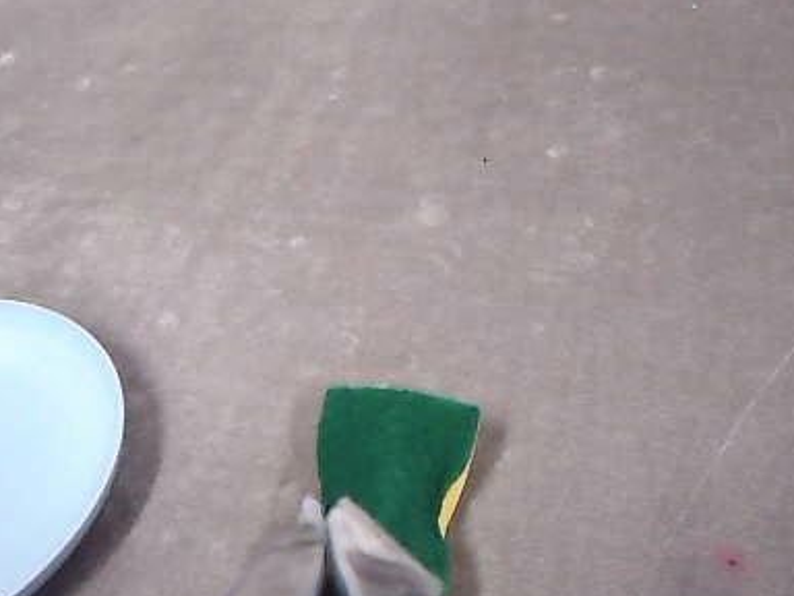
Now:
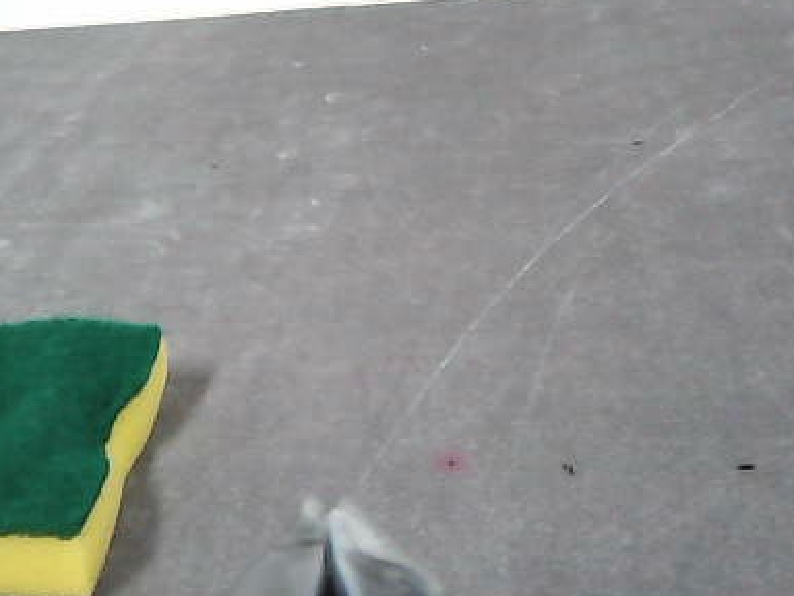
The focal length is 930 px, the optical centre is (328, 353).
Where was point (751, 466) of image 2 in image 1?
out of view
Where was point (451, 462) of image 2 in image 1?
[733, 561]
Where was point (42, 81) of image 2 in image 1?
[300, 16]
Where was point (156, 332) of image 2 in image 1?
[474, 411]
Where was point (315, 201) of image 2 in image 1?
[589, 221]
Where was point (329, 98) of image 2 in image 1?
[595, 73]
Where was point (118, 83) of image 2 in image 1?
[377, 28]
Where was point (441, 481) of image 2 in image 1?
[724, 580]
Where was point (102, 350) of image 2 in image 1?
[432, 428]
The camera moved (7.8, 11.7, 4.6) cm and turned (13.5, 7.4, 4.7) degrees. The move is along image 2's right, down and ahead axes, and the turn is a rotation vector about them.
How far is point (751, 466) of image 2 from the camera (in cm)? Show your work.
Same point in image 1: out of view, so can't triangulate
Depth ≈ 28.8 cm
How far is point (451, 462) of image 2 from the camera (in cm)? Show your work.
Same point in image 1: (733, 561)
Lens distortion: small
Without the rotation = (733, 561) rotated by (-13.5, -7.4, -4.7) degrees = (647, 760)
Disparity in y = 760 − 462 = 298 px
Pixels from centre = 760 − 353 = 407 px
Depth = (focal length × move down − pixels from centre × move ahead) ÷ disparity = (930 × 11.7 − 407 × 4.6) ÷ 298 = (10881 − 1872.2) ÷ 298 = 9008.8 ÷ 298 = 30.2 cm
